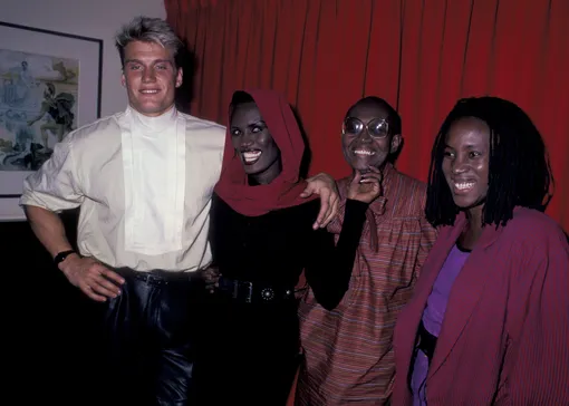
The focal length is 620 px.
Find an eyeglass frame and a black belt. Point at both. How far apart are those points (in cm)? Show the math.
Eyeglass frame: at (367, 127), depth ≈ 175.0 cm
Black belt: at (161, 276), depth ≈ 179.5 cm
Offset in the image plane ≈ 73.1 cm
Depth offset = 179.5 - 175.0 = 4.5 cm
Total distance = √(offset in the image plane² + depth offset²) = √(73.1² + 4.5²) = 73.2 cm
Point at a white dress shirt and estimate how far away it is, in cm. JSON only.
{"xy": [136, 187], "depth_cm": 181.8}
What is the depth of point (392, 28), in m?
2.072
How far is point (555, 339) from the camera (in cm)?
134.7
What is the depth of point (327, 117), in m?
2.258
